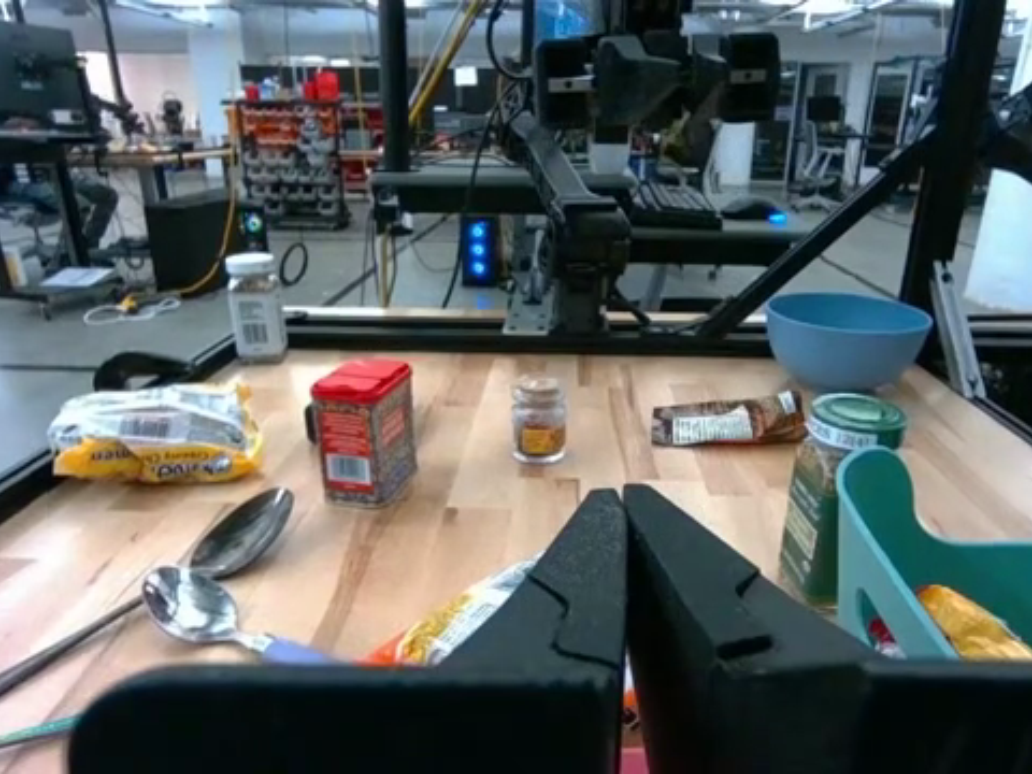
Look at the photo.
From the image, the width of the red-lidded jar at x=362, y=437 is estimated at 66mm.
Along the camera's viewing axis, the red-lidded jar at x=362, y=437 is 440mm out.
The snack bag at x=166, y=433 lies at roughly 474mm from the camera.
Judging from the image, the red-lidded jar at x=362, y=437 is about 94mm long.
